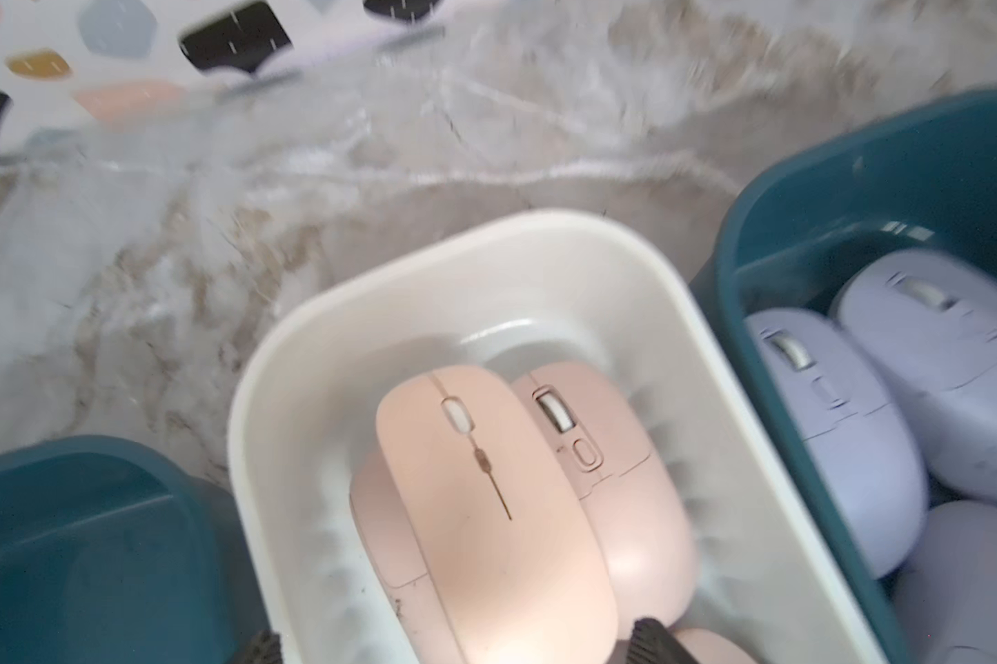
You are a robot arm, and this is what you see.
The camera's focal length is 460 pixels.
What vertical offset, in the gripper frame, lies between the white plastic box at (438, 301) and the gripper's approach axis? -> I'd say 3.7 cm up.
How far is the white plastic box at (438, 301) beyond where the jaws currently end, along the gripper axis? -> 10.3 cm forward.
How far do I need to slide sideways to line up with the white plastic box at (438, 301)? -> Around 0.3 cm to the left.
